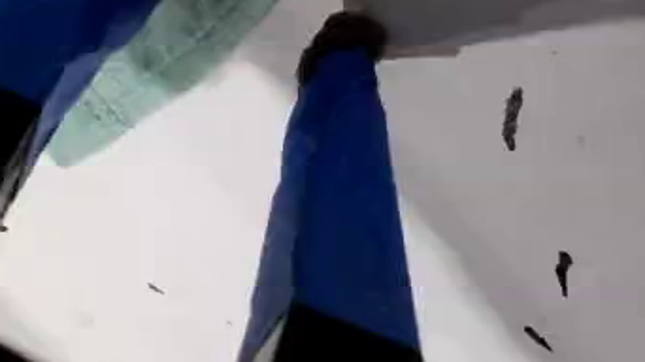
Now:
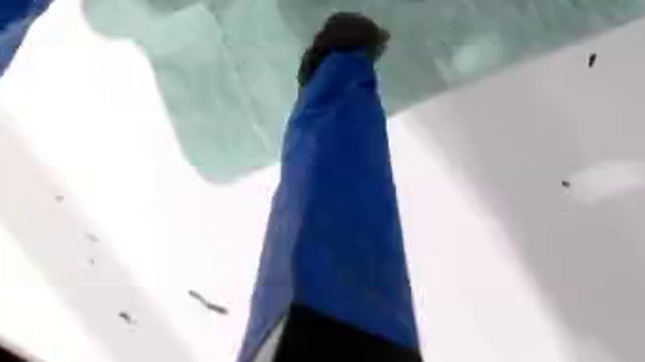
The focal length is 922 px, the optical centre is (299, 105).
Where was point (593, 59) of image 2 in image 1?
moved
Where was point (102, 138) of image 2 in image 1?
out of view
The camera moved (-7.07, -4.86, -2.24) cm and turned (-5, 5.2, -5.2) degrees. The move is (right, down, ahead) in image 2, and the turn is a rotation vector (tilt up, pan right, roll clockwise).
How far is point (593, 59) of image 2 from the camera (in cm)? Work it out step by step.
Match in image 1: it moved, so can't triangulate
Depth by eye ≈ 16.6 cm
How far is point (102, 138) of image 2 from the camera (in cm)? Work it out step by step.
Match in image 1: out of view, so can't triangulate
Depth by eye ≈ 22.8 cm
